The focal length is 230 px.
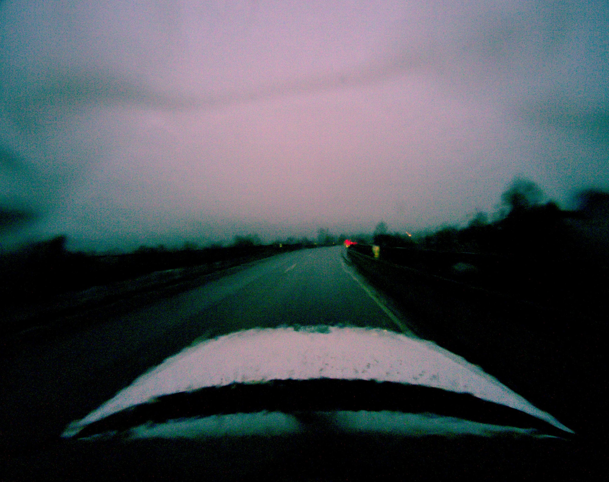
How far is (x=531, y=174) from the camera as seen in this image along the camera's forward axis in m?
20.3

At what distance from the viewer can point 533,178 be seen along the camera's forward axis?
800 inches

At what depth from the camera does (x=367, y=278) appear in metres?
9.08

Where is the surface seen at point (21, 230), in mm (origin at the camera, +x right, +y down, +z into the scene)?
(-27729, -826, 21973)

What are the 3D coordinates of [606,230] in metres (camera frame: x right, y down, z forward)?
(4.07, -0.12, 3.11)

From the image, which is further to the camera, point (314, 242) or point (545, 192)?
point (314, 242)

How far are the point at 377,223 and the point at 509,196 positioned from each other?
19866mm

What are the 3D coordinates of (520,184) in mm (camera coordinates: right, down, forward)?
(19100, -4912, 20546)

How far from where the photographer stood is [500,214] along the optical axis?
70.4ft

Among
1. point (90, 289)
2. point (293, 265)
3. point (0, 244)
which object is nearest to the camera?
point (0, 244)

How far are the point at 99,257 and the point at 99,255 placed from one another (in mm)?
95

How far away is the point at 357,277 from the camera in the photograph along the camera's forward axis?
9.68m

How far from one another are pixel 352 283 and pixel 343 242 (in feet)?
69.4

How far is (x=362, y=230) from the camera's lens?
1066cm

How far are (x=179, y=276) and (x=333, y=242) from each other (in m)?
69.7

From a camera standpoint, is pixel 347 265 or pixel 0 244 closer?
pixel 0 244

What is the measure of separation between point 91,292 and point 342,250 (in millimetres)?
24804

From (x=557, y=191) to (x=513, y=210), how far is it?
6.11m

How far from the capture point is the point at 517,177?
67.7ft

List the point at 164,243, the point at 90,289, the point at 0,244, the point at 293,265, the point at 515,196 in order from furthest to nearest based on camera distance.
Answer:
the point at 515,196 → the point at 293,265 → the point at 164,243 → the point at 90,289 → the point at 0,244

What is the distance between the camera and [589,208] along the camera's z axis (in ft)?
10.7

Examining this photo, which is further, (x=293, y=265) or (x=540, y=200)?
(x=540, y=200)

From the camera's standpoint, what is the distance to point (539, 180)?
19866 mm
